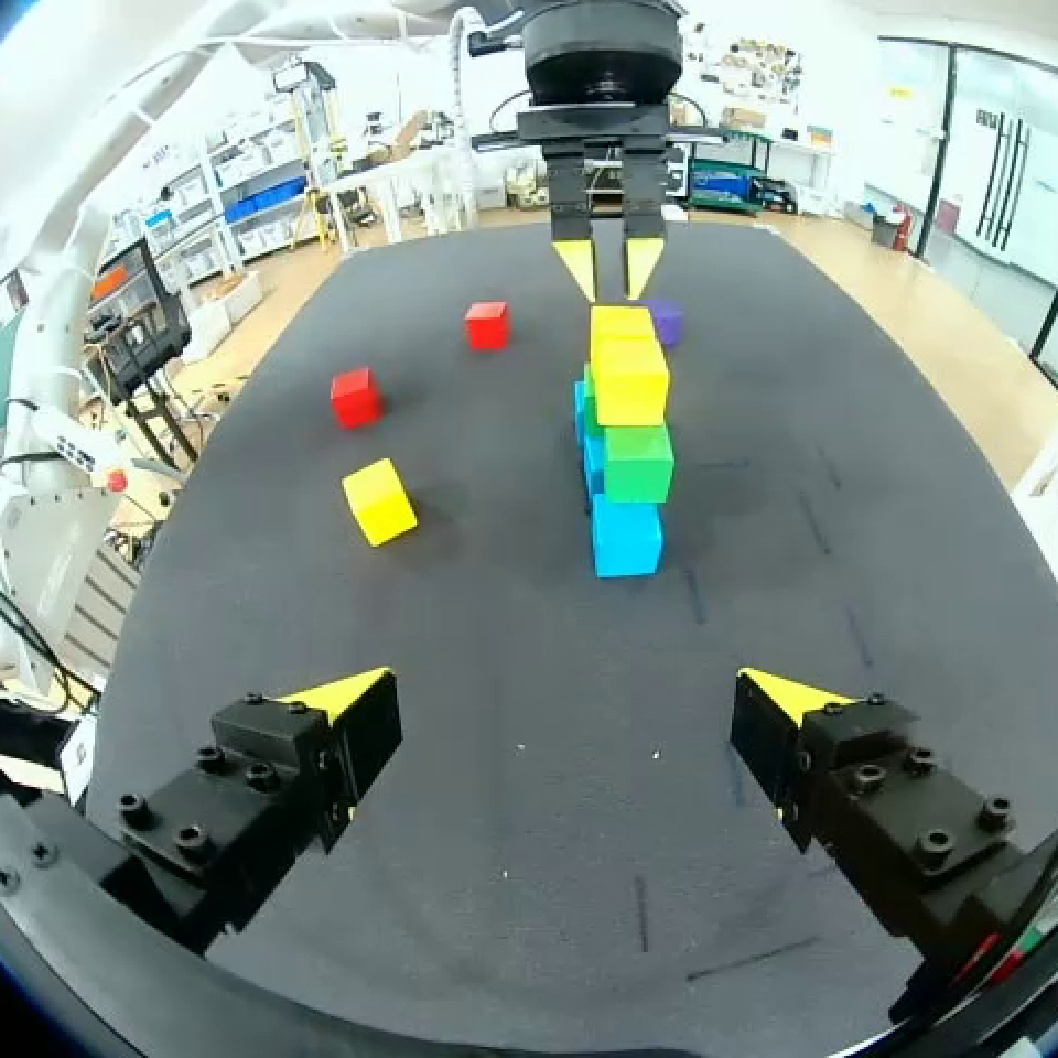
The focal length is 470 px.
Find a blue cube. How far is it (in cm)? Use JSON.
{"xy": [624, 527], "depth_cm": 21.3}
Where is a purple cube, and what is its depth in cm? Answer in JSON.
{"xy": [668, 318], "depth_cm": 34.5}
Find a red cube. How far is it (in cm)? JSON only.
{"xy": [355, 397], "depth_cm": 29.6}
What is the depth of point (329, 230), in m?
2.982
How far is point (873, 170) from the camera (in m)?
3.007
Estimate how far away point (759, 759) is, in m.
0.084
